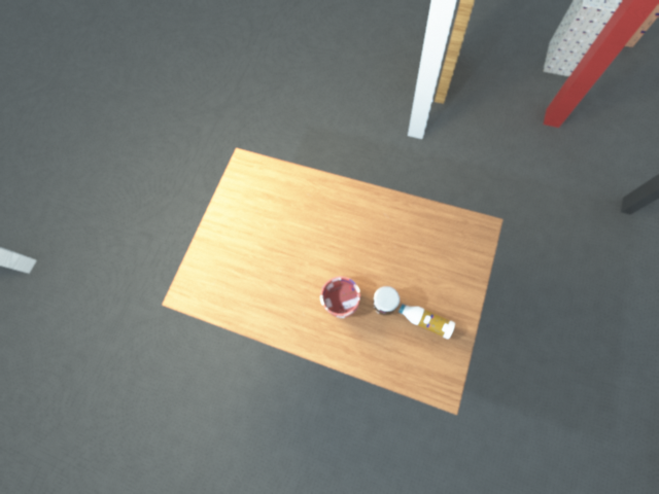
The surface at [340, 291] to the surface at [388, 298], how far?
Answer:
7.5 inches
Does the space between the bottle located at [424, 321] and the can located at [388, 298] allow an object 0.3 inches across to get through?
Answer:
yes
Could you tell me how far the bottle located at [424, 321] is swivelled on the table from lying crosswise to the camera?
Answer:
26 degrees
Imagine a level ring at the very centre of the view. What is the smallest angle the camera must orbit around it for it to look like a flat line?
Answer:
71 degrees
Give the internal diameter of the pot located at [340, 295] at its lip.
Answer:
4.4 inches
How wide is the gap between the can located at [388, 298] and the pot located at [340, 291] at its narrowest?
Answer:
1.8 inches
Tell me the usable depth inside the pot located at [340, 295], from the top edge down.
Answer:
3.2 inches
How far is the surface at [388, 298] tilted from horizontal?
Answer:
0 degrees
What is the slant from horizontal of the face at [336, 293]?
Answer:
1 degree
